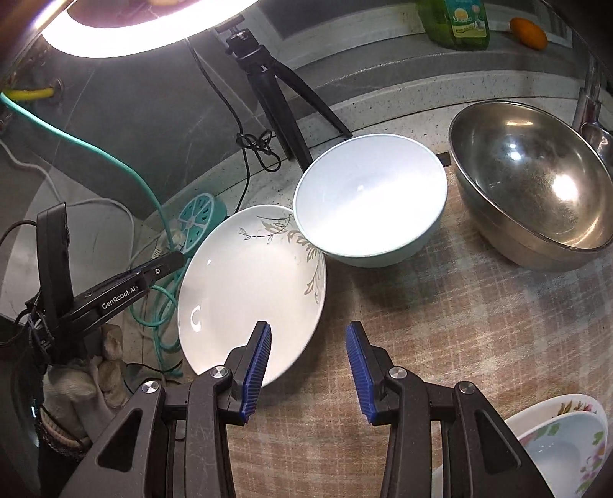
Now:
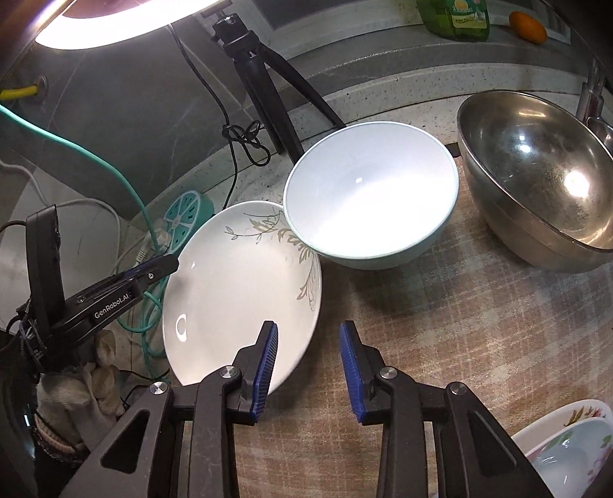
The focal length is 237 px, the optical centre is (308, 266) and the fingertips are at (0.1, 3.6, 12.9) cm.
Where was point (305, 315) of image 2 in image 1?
[310, 308]
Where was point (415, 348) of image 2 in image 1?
[409, 339]
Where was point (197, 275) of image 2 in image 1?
[211, 272]
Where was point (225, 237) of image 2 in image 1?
[238, 237]
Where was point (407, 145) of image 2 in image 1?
[404, 156]
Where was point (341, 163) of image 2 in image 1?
[346, 171]
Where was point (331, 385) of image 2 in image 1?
[333, 372]
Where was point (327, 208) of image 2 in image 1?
[332, 212]
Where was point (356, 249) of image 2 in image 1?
[355, 249]
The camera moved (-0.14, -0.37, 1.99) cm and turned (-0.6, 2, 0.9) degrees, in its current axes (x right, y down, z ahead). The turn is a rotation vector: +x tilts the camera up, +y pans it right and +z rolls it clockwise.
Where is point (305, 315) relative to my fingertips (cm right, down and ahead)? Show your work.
Match in image 1: (310, 308)
Lens distortion: small
Without the rotation = (310, 308) rotated by (0.6, -2, -0.9) degrees = (302, 305)
Disparity in y = 305 - 315 = -10 px
Pixels from centre = 305 - 266 = 39 px
Depth = (focal length * move down - pixels from centre * move ahead) / disparity = (237 * (-0.37) - 39 * 1.99) / (-10) = (-87.69 - 77.61) / (-10) = -165.3 / (-10) = 16.5 cm
Right of the camera = (x - centre x) * depth / focal length = (305 - 308) * 16.5 / 237 = -0.2 cm
Down from the camera = (y - centre y) * depth / focal length = (315 - 266) * 16.5 / 237 = 3.4 cm
From the fingertips = (right, down, depth) - fingertips = (-0.2, 3.4, 16.5) - (0.1, 3.6, 12.9) = (-0.3, -0.2, 3.6) cm
Between the fingers? no
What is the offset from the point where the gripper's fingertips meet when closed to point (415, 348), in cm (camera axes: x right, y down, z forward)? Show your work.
Match in image 1: (409, 339)
Lens distortion: significant, but it mostly cancels in the depth
Without the rotation = (409, 339) rotated by (0.6, -2, -0.9) degrees = (400, 334)
Disparity in x = 400 - 415 = -15 px
Pixels from centre = 400 - 308 = 92 px
Depth = (focal length * move right - pixels from centre * move ahead) / disparity = (237 * (-0.14) - 92 * 1.99) / (-15) = (-33.18 - 183.08) / (-15) = -216.26 / (-15) = 14.4 cm
Right of the camera: about 7.4 cm
Down from the camera: about 5.6 cm
From the fingertips = (right, down, depth) - fingertips = (7.4, 5.6, 14.4) - (0.1, 3.6, 12.9) = (7.3, 2.0, 1.5) cm
Between the fingers? no
